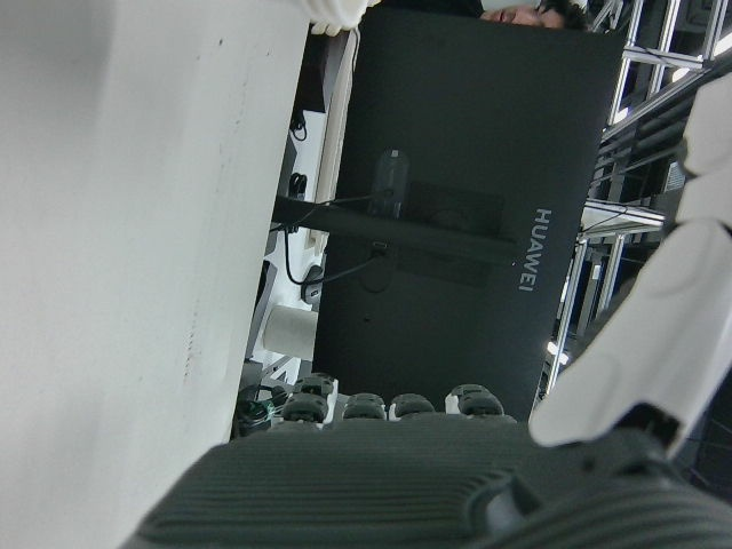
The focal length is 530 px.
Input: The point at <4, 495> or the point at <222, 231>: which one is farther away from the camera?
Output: the point at <222, 231>
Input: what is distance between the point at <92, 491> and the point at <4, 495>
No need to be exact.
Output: approx. 75 millimetres
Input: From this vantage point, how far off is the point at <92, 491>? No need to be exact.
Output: approx. 304 millimetres
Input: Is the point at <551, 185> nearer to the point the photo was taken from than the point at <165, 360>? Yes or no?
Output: no
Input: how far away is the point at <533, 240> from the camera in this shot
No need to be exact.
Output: approx. 668 millimetres
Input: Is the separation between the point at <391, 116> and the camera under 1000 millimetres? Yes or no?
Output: yes
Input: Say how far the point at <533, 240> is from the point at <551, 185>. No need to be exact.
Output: approx. 71 millimetres
